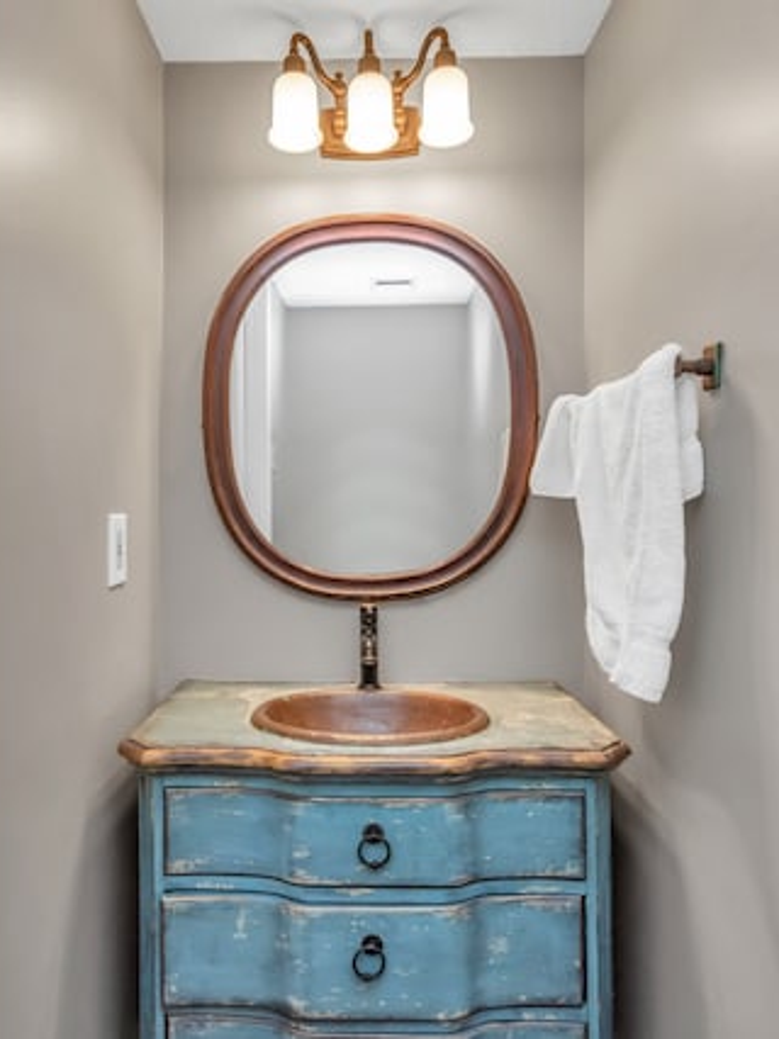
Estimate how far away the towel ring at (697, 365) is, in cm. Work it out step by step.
Endpoints: (675, 365), (724, 365)
Real size ≈ 6.8 cm
Apparent size = 724 − 675 = 49 px
Focal length ≈ 770 px
Distance = focal length × real size ÷ apparent size = 770 × 6.8 ÷ 49 = 106.9 cm
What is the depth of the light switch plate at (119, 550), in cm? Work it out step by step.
Endpoints: (117, 512), (117, 588)
Real size ≈ 13.4 cm
Apparent size = 588 − 512 = 76 px
Distance = focal length × real size ÷ apparent size = 770 × 13.4 ÷ 76 = 135.8 cm
